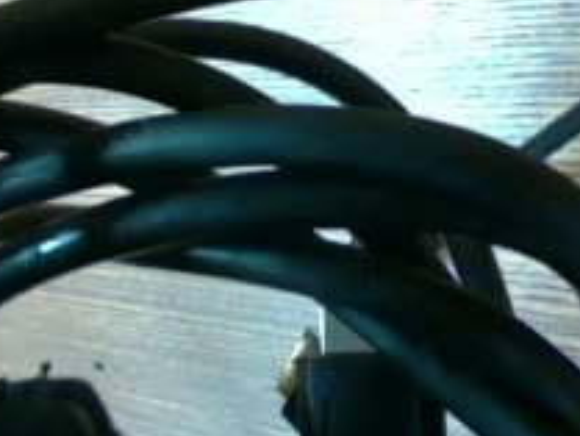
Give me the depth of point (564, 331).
It's 21.1 centimetres away.
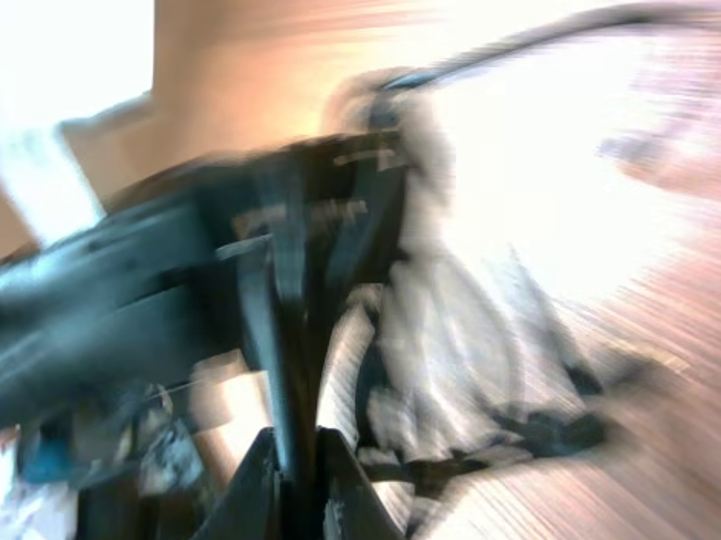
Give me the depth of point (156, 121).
It's 82.7 centimetres away.
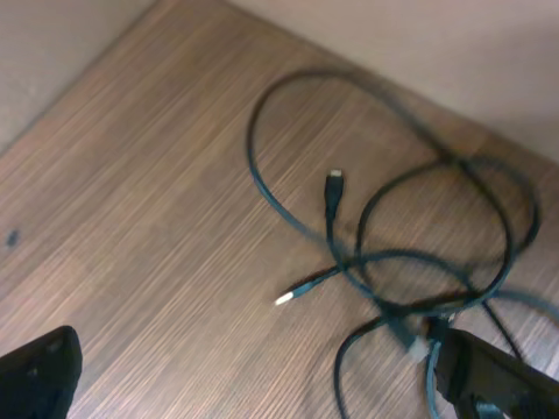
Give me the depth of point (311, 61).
It's 38.6 centimetres away.
